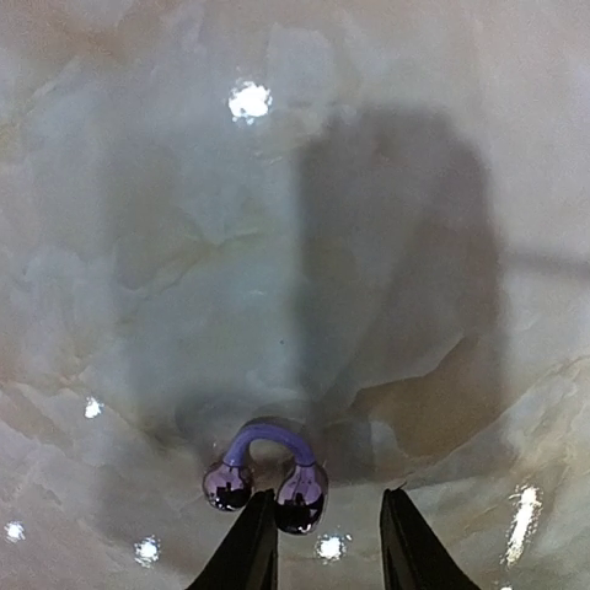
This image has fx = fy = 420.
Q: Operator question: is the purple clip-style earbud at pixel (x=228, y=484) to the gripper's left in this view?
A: Yes.
